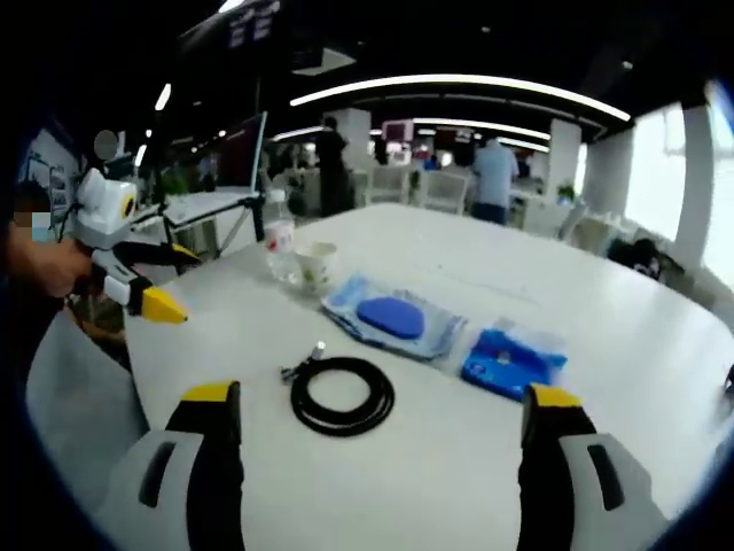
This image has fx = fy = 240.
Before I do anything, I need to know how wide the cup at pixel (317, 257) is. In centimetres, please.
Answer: 5.8
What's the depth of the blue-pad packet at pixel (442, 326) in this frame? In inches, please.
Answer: 13.2
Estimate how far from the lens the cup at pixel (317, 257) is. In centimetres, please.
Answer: 37.9
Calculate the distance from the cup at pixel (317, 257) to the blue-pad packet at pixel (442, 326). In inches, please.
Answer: 8.6
